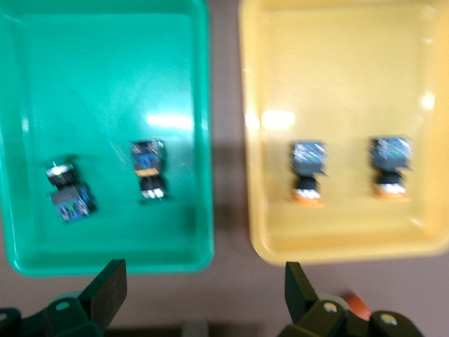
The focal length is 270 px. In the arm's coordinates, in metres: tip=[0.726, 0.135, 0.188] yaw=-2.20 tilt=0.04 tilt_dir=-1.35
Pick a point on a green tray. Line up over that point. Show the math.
Green tray: at (100, 75)
Spot straight below the gripper: (212, 206)
Gap right in the image ~ -0.135 m
Gap up in the image ~ 0.162 m
Image right, in the arm's axes = (cos(yaw), sin(yaw)) = (cos(-2.20), sin(-2.20)) = (-0.589, -0.808)
Image up, in the arm's axes = (-sin(yaw), cos(yaw)) = (0.808, -0.589)
Move = gap right * image right + gap up * image up = -0.135 * (-0.589, -0.808) + 0.162 * (0.808, -0.589) = (0.210, 0.014) m
New position = tip + move = (0.726, 0.135) + (0.210, 0.014) = (0.936, 0.149) m
Length of the move = sqrt(0.210**2 + 0.014**2) = 0.210 m
Already lined up (within 0.02 m)? 0.210 >= 0.02, so no
